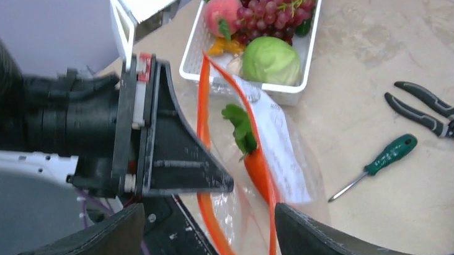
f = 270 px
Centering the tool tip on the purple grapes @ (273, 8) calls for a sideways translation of 11 cm right.
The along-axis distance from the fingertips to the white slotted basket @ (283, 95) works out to 29 cm.
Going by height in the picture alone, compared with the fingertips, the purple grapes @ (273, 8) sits higher.
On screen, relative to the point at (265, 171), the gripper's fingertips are lower.
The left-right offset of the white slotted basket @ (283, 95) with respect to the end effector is 12 cm right.
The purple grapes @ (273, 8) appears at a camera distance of 43 cm.
